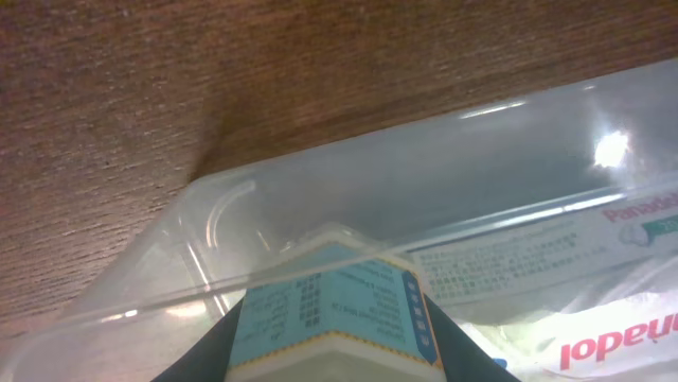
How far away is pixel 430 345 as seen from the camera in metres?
0.068

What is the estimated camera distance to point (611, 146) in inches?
4.52

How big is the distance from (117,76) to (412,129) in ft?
0.300

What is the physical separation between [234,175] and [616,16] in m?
0.127

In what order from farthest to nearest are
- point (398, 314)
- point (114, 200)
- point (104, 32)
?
1. point (114, 200)
2. point (104, 32)
3. point (398, 314)

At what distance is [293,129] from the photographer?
110mm

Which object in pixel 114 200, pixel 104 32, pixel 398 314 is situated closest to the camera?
pixel 398 314

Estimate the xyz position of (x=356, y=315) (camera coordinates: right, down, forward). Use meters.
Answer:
(0.003, 0.024, 0.065)

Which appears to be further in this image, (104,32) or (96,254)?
(96,254)

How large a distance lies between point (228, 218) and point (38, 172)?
0.063 meters

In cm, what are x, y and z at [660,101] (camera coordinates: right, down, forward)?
(10.6, -3.0, 11.3)

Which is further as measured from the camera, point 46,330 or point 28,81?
point 46,330

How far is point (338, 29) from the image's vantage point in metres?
0.099

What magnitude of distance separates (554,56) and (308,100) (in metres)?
0.077

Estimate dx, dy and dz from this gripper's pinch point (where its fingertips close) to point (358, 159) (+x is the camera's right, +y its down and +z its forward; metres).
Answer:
(0.007, -0.044, 0.019)

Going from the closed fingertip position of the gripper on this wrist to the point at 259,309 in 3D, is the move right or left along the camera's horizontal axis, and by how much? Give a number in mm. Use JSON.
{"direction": "left", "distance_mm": 17}

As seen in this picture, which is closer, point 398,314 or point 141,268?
point 398,314

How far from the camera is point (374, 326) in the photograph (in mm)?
65

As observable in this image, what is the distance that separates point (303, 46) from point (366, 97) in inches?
0.94

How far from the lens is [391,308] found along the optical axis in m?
0.071

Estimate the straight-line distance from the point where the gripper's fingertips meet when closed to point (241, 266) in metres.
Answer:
0.044

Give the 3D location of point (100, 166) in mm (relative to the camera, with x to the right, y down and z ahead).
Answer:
(-79, -8, 112)

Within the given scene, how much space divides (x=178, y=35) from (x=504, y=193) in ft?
0.373

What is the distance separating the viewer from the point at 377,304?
7.0cm

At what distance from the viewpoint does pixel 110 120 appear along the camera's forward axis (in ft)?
0.349

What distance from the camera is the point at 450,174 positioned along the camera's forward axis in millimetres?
117

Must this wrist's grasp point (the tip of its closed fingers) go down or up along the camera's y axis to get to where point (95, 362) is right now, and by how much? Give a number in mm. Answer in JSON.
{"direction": "down", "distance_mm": 35}
